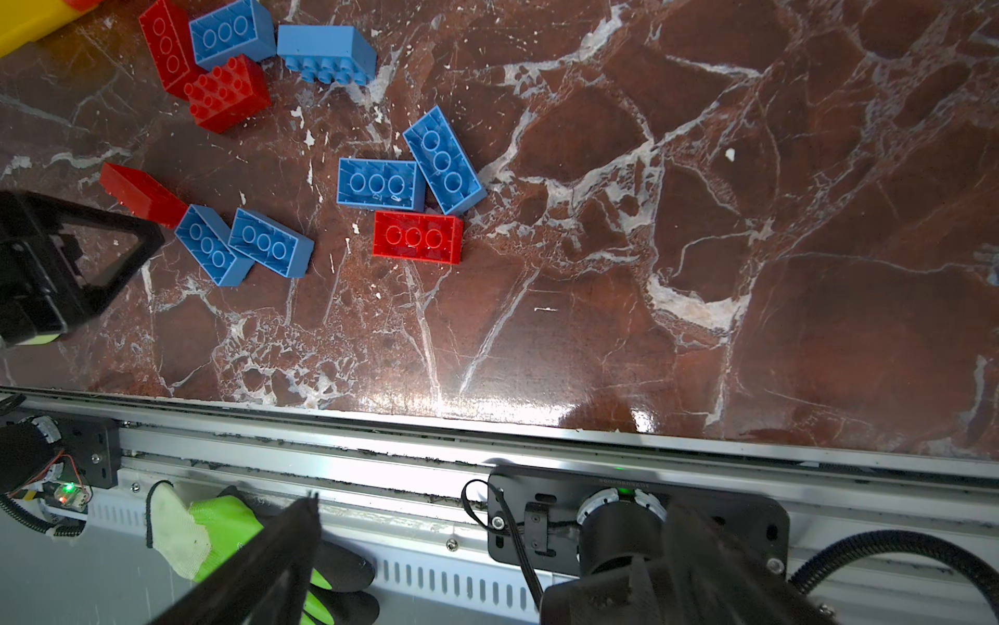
Would denying that the blue lego at <234, 31> is to the right of the red lego at <411, 235> be a mistake?
No.
If the camera image is displayed rotated a half-turn, which side, right or left, would the blue brick at <442, 159> be on relative to the blue lego at <234, 31>?
Left.
